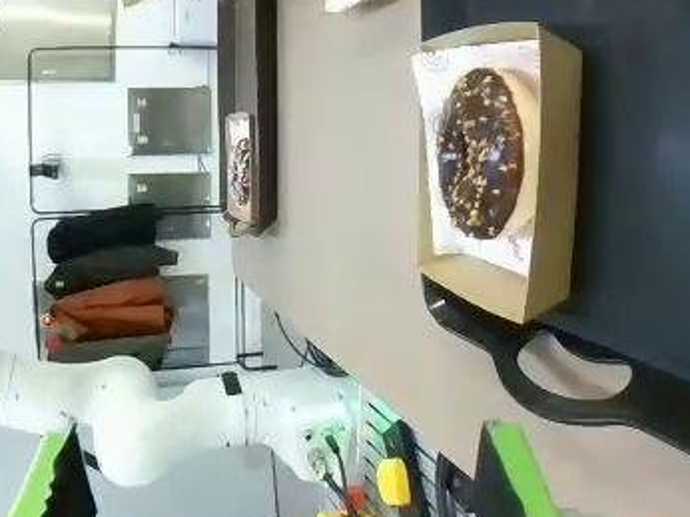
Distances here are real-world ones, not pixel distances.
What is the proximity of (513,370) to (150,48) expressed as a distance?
4.33 meters

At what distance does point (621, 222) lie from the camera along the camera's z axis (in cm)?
32.5

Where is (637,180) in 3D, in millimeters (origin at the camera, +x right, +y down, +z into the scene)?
(135, -35, 313)

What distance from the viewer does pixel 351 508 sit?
1010mm

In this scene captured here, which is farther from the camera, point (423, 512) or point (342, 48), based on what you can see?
point (423, 512)

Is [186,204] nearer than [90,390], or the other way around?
[90,390]

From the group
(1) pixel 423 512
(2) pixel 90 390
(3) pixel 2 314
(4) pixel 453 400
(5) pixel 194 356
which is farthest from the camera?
(5) pixel 194 356

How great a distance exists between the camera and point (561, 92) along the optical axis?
336mm

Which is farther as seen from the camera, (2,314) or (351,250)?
(2,314)

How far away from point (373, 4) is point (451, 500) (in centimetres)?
54.1

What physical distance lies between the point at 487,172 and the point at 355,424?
0.75m

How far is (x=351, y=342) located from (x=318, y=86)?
0.887 ft

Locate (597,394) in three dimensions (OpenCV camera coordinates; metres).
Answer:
(0.125, 0.067, 0.339)

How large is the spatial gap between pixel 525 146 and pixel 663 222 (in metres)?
0.08

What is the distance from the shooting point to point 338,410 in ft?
3.55

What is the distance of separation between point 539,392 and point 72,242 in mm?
4002

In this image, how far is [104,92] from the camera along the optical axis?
4193 mm

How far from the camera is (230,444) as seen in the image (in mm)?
1068

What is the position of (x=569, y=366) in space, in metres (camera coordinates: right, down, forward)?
(0.117, 0.056, 0.363)

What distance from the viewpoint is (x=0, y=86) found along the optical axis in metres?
3.96

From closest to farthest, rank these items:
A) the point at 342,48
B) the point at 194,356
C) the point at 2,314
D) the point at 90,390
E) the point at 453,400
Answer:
the point at 453,400
the point at 342,48
the point at 90,390
the point at 2,314
the point at 194,356

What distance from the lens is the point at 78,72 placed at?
412.0 cm

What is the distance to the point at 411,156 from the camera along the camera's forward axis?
1.811 ft
